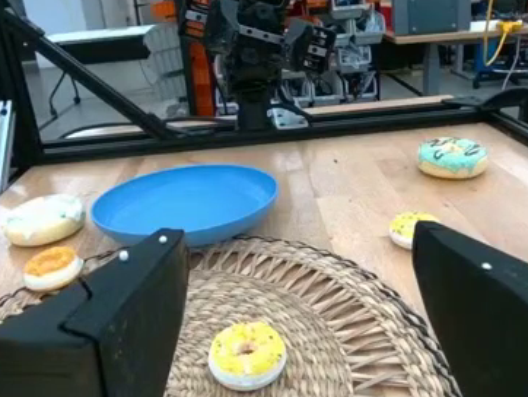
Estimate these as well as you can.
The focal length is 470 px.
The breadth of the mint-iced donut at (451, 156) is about 7.4 centimetres.
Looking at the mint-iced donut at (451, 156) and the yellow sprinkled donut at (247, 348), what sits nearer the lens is the yellow sprinkled donut.
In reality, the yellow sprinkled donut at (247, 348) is 4.6 centimetres wide.
